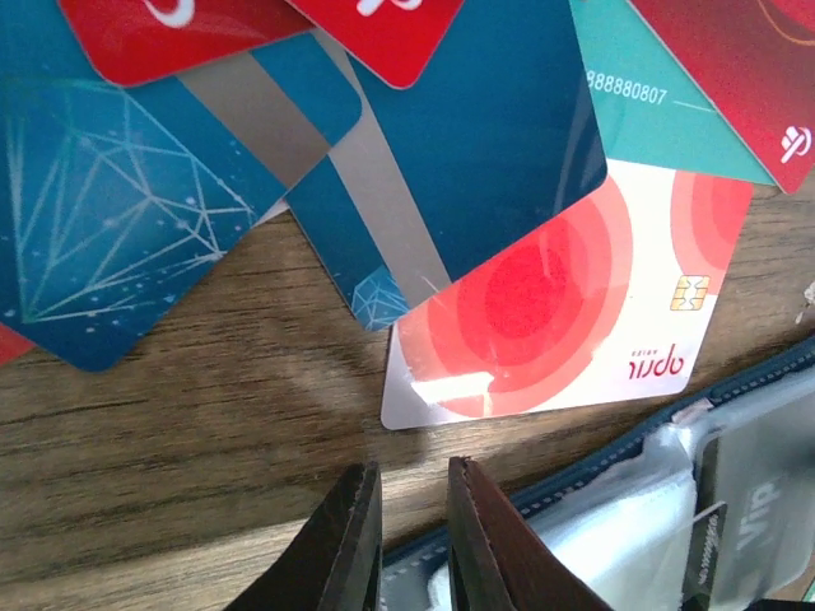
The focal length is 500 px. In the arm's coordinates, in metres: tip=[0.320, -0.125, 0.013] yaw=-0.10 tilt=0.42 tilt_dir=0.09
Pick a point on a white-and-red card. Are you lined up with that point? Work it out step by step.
White-and-red card: at (395, 37)
Spot straight below the gripper: (403, 472)
Gap right in the image ≈ -0.003 m
Gap up in the image ≈ 0.077 m
Image right, in the arm's axes = (cos(yaw), sin(yaw)) = (cos(-0.10), sin(-0.10)) = (0.995, -0.100)
Image up, in the arm's axes = (-sin(yaw), cos(yaw)) = (0.100, 0.995)
Move = gap right × image right + gap up × image up = -0.003 × (0.995, -0.100) + 0.077 × (0.100, 0.995) = (0.005, 0.077) m
Target = tip + move = (0.320, -0.125) + (0.005, 0.077) = (0.325, -0.048) m
Distance to move = √(0.005² + 0.077²) = 0.077 m
Lined up (within 0.02 m)? 0.077 ≥ 0.02, so no
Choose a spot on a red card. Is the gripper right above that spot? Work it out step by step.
Red card: at (136, 41)
Spot straight below the gripper: (403, 472)
Gap right in the image ≈ -0.034 m
Gap up in the image ≈ 0.075 m
Image right, in the arm's axes = (cos(yaw), sin(yaw)) = (cos(-0.10), sin(-0.10)) = (0.995, -0.100)
Image up, in the arm's axes = (-sin(yaw), cos(yaw)) = (0.100, 0.995)
Move = gap right × image right + gap up × image up = -0.034 × (0.995, -0.100) + 0.075 × (0.100, 0.995) = (-0.026, 0.078) m
Target = tip + move = (0.320, -0.125) + (-0.026, 0.078) = (0.294, -0.047) m
Distance to move = √((-0.026)² + 0.078²) = 0.082 m
Lined up (within 0.02 m)? 0.082 ≥ 0.02, so no
